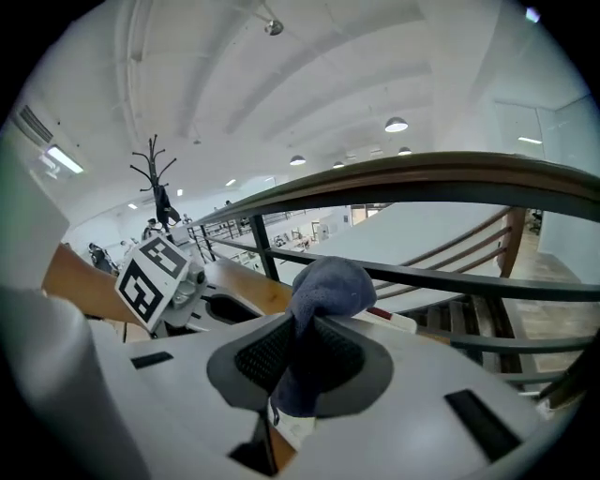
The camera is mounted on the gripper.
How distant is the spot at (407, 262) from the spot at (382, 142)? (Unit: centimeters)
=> Roughly 721.0 centimeters.
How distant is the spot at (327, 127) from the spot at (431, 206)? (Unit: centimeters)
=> Roughly 541.0 centimeters.
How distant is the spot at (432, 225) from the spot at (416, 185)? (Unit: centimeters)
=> Roughly 171.8 centimeters.
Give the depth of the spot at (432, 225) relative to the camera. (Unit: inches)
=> Roughly 50.2 inches.
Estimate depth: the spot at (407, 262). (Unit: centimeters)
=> Roughly 160.7 centimeters.
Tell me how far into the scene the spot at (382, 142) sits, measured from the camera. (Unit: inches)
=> Roughly 223.2 inches.
